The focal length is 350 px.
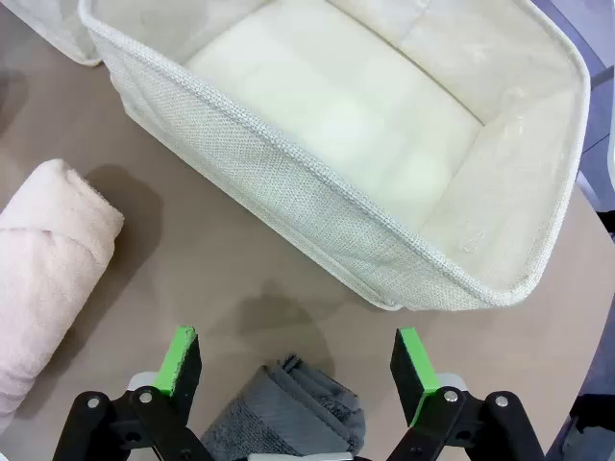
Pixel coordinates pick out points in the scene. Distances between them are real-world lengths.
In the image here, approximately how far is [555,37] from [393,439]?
1.118 feet

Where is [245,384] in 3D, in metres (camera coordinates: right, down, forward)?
(-0.044, 0.104, 0.229)

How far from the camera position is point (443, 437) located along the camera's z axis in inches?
2.89

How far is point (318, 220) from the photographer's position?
17.2 centimetres

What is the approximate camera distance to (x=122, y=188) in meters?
0.228

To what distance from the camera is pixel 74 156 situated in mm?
222

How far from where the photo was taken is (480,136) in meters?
0.289

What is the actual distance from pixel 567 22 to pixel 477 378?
7.935 feet

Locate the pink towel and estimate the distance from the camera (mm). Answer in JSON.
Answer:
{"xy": [47, 258], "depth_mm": 153}

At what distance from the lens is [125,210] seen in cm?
22.7

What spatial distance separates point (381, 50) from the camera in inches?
11.14

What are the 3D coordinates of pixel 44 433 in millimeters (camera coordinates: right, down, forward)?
(-214, 160, 191)

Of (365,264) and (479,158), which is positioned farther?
(479,158)

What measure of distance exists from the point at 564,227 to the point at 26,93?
0.548 m

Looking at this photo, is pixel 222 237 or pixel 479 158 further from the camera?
pixel 479 158

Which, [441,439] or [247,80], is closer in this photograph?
[441,439]

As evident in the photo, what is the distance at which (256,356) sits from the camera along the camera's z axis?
0.234m

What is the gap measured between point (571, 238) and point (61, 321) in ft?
1.514
